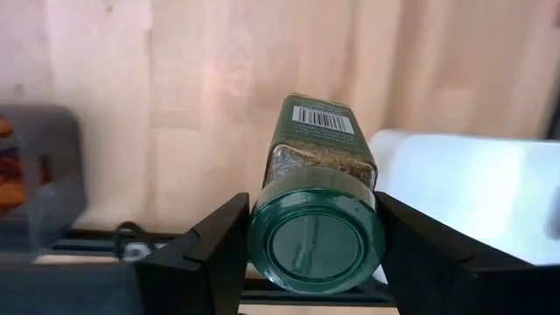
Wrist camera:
### What about the green-lidded spice jar seen at <318, 233>, within 5 centimeters of the jaw tips? Answer yes or no.
Yes.

